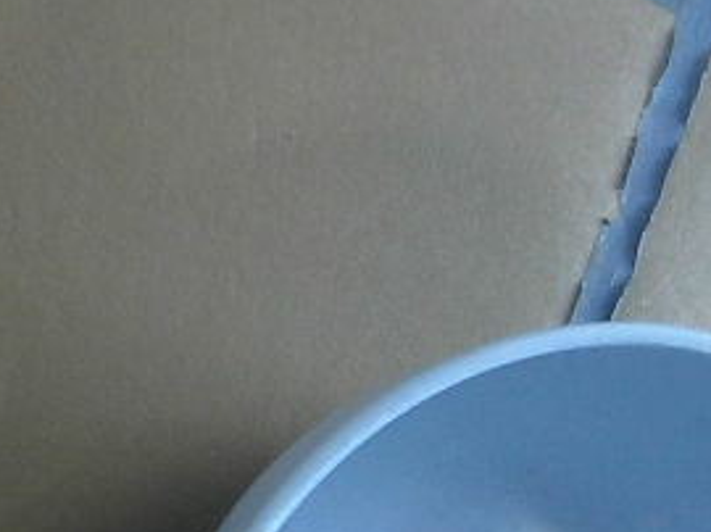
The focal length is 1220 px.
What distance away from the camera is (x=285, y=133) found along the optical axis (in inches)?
8.47

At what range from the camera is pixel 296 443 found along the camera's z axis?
215 millimetres

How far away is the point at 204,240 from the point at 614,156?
0.081 m

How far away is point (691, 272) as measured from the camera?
0.808 ft

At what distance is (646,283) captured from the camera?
9.54 inches

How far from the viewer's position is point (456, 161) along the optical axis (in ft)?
0.746

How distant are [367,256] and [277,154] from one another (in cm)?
2.5

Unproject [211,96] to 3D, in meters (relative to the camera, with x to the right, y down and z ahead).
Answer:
(-0.025, -0.029, 0.210)

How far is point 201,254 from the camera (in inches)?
8.24

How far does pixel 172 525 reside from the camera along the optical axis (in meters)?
0.207

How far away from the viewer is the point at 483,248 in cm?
23.0

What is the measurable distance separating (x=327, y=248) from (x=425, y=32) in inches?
1.69

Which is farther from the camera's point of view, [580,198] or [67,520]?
[580,198]

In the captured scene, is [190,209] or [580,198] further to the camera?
[580,198]

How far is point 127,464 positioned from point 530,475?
0.069 metres

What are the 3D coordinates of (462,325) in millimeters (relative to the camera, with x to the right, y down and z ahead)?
(19, 11, 228)

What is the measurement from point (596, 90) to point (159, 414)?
102 mm

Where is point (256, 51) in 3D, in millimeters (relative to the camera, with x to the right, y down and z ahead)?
(-17, -37, 213)

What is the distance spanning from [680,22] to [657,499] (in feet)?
0.300

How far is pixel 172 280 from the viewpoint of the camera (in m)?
0.207
